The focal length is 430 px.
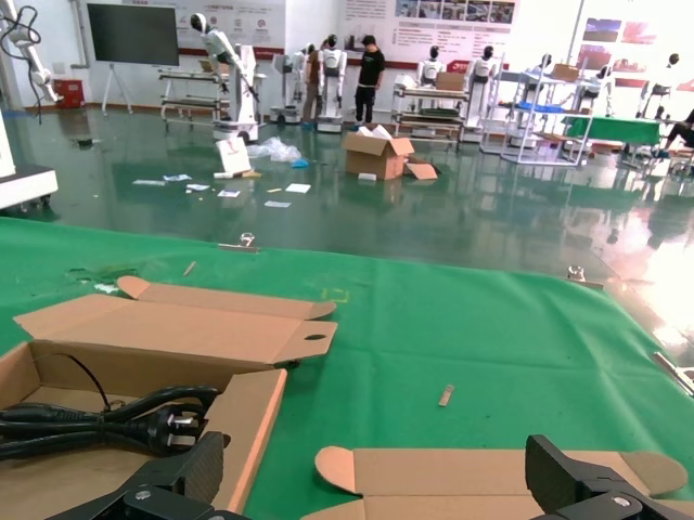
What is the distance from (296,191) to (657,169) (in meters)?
4.328

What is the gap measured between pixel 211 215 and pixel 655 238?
333.8 cm

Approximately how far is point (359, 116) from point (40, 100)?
159.18 inches

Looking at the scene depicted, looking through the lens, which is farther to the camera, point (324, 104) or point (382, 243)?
point (324, 104)

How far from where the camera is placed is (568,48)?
16.648 feet

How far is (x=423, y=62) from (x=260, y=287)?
5.594 metres

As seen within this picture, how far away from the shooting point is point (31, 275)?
0.609 metres

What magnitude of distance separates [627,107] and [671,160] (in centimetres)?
80.9

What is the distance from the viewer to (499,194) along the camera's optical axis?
3.941 metres

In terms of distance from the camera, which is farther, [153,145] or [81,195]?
[153,145]

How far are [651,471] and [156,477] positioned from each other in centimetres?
41.2

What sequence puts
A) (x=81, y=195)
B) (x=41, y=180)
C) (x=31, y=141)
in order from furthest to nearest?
(x=31, y=141) → (x=81, y=195) → (x=41, y=180)

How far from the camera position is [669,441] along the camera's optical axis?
40.1cm

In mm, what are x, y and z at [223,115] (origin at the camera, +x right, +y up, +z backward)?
(-1512, 1780, -5106)

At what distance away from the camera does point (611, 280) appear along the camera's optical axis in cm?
253.4

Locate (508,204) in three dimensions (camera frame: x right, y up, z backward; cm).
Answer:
(139.2, 51.4, -371.9)

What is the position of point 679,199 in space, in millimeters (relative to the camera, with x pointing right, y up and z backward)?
(3221, 615, -4098)

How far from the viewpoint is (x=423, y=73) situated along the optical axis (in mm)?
5348

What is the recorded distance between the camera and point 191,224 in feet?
9.581

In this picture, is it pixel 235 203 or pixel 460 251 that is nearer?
pixel 460 251

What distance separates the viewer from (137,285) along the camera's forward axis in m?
0.588

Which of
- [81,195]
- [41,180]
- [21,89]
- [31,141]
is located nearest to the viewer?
[41,180]

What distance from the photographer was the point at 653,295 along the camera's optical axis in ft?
7.801
